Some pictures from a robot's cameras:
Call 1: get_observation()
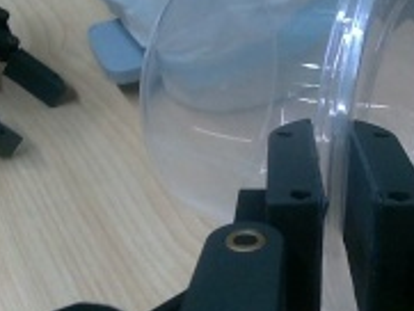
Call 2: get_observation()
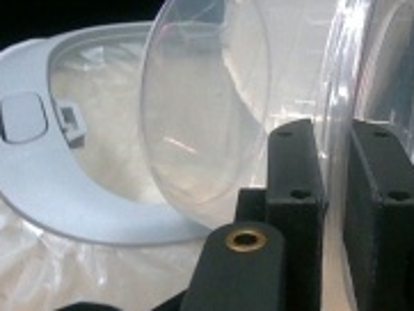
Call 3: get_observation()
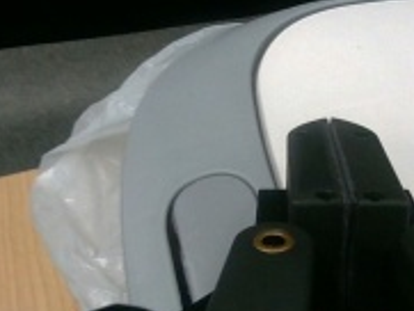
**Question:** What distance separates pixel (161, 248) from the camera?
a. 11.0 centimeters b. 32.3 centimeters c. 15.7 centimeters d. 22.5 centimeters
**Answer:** a. 11.0 centimeters

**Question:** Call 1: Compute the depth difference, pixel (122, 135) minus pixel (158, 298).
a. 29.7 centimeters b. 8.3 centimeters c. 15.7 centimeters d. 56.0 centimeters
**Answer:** b. 8.3 centimeters

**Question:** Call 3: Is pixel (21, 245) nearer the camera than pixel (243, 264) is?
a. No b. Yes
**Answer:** a. No

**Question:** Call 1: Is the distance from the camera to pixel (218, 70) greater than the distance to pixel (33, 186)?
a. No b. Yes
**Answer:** a. No

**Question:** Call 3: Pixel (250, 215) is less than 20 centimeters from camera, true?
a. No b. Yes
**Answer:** b. Yes

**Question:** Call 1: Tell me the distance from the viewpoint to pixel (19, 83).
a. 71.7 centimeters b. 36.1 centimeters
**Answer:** b. 36.1 centimeters

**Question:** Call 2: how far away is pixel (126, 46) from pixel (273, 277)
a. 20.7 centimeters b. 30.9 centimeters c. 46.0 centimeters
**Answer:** b. 30.9 centimeters

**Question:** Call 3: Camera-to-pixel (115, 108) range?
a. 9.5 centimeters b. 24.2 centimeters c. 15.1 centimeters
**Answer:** c. 15.1 centimeters

